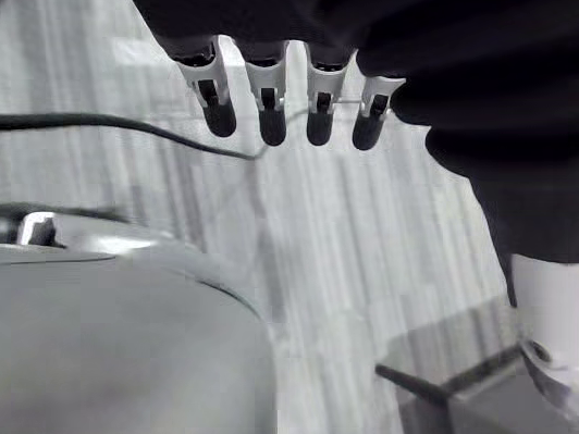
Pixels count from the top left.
What's the distance between pixel (250, 20) and pixel (97, 203)? Measure in inches. Just the number.
23.7
Who's closer to the camera, pixel (436, 335) or pixel (292, 139)?
pixel (292, 139)
Now determine: the floor at (377, 256) or pixel (337, 32), which is farther from the camera?
floor at (377, 256)
What is the Euclidean distance between the floor at (377, 256) and pixel (337, 32)? Measure in inches. Just the number.
31.3
